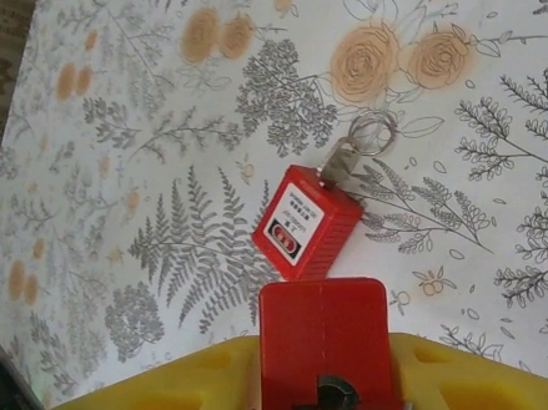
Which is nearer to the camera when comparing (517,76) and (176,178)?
(517,76)

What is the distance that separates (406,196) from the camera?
8.29 inches

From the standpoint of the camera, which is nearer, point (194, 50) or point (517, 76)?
point (517, 76)

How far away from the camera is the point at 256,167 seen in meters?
0.281

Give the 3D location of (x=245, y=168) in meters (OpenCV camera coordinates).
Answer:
(-0.016, -0.022, 0.288)

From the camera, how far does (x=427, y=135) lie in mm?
206

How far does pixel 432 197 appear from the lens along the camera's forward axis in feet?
0.662

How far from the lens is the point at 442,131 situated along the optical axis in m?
0.201

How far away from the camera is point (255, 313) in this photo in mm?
269

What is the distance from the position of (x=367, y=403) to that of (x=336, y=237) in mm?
151

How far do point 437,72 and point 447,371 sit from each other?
0.534 ft

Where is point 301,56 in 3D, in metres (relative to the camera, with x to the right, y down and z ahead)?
(0.015, -0.082, 0.265)

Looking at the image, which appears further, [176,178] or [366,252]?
[176,178]

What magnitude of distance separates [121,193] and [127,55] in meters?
0.117

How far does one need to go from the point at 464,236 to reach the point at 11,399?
0.440 m

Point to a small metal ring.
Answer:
(372,137)

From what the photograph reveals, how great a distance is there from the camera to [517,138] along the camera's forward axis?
7.03 inches

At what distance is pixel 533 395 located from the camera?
0.213 feet

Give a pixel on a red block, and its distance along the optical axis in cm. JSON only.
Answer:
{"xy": [322, 328], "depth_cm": 7.7}
